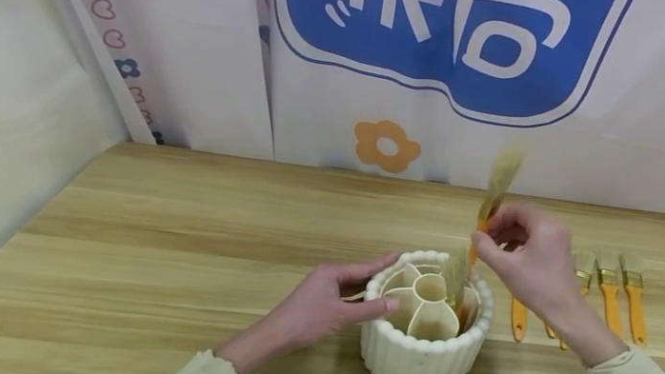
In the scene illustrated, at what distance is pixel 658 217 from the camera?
64.7cm

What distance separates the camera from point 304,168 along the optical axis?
2.480 ft

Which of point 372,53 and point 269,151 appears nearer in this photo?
point 372,53

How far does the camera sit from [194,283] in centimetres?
57.6

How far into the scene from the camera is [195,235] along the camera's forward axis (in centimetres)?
63.8

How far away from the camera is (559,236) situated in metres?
0.337

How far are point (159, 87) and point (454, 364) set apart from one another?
59.7 cm

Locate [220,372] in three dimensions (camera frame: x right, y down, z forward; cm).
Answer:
(-7.9, 15.0, 35.6)

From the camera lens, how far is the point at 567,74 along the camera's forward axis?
1.674ft

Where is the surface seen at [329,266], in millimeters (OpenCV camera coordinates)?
(-2, 81, 426)

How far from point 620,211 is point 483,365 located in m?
0.393

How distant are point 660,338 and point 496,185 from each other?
14.77 inches

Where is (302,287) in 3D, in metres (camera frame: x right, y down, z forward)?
(-0.025, 0.097, 0.411)

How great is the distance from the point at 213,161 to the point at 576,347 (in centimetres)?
60.3

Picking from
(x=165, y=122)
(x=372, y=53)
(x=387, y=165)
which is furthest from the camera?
(x=165, y=122)

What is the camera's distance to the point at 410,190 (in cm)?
70.8

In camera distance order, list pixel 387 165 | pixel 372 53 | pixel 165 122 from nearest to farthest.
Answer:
pixel 372 53, pixel 387 165, pixel 165 122

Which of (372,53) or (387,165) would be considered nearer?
(372,53)

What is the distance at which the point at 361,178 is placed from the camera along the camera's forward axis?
0.732 metres

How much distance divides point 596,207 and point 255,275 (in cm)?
52.1

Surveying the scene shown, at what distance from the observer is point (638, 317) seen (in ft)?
1.655

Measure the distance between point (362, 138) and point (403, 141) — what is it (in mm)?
62
